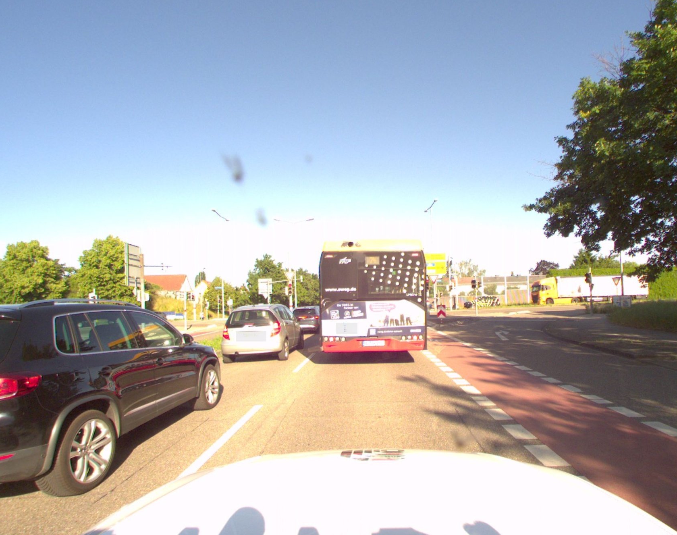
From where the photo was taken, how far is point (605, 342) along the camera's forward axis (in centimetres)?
1125

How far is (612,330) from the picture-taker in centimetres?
1450

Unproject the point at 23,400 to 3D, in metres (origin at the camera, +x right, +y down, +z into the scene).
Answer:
(-2.28, 0.97, 2.97)

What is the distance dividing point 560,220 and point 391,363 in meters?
9.08

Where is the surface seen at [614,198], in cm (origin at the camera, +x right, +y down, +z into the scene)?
(1012, -247, 1377)

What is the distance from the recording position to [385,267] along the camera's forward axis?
29.9 ft

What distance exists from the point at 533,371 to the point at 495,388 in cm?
213

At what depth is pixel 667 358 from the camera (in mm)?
8803

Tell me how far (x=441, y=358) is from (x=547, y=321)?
16.4m

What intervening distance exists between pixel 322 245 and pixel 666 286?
75.7m

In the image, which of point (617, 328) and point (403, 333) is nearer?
point (403, 333)

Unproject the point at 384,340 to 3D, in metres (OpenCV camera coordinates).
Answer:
(1.13, 1.72, 9.13)

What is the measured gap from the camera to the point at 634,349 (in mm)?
9813

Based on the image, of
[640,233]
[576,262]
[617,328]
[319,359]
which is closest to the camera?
[319,359]

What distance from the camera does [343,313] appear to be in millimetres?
9168

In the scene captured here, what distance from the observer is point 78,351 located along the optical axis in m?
3.68

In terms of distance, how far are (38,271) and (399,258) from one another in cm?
6508

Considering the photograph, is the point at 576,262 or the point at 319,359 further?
the point at 576,262

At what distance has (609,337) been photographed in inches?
490

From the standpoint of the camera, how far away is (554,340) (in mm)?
13603

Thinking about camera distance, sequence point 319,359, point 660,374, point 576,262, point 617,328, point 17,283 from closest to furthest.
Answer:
point 660,374, point 319,359, point 617,328, point 17,283, point 576,262

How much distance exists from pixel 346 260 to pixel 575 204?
8226 mm
